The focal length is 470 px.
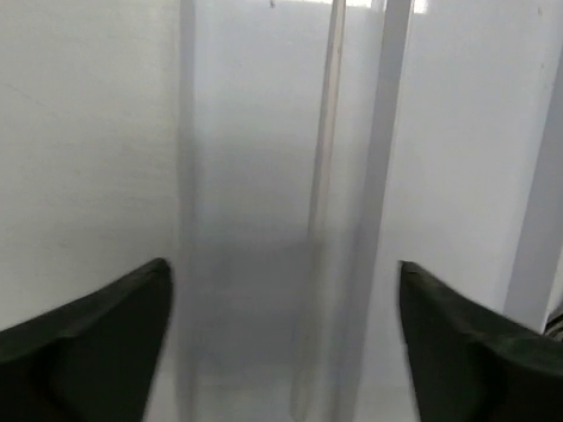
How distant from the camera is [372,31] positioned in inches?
7.60

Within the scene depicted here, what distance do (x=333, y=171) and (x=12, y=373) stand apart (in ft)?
0.522

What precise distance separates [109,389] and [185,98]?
12.9cm

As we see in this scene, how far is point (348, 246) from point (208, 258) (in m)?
0.066

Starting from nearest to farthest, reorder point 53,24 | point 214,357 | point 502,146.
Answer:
1. point 53,24
2. point 502,146
3. point 214,357

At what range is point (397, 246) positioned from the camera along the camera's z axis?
22.2 cm

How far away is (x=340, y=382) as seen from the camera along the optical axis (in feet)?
0.792

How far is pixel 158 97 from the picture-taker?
19.8cm

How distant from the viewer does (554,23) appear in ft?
0.643

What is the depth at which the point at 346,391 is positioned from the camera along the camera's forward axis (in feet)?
0.792

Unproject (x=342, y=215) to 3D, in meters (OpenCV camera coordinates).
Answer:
(0.029, 0.002, 0.216)

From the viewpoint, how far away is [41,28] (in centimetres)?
18.9

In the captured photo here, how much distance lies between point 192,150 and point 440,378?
142 mm

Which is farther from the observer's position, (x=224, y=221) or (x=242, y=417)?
(x=242, y=417)

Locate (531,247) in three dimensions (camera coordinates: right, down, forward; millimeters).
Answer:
(121, 18, 220)

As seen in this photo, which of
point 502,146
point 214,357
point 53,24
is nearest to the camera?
point 53,24

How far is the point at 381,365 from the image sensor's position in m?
0.240

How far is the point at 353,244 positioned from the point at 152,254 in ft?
0.308

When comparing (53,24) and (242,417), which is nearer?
(53,24)

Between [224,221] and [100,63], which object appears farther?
[224,221]

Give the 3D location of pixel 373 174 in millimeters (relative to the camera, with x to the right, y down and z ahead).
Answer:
(42, -16, 210)

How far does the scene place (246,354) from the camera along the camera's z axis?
0.235m
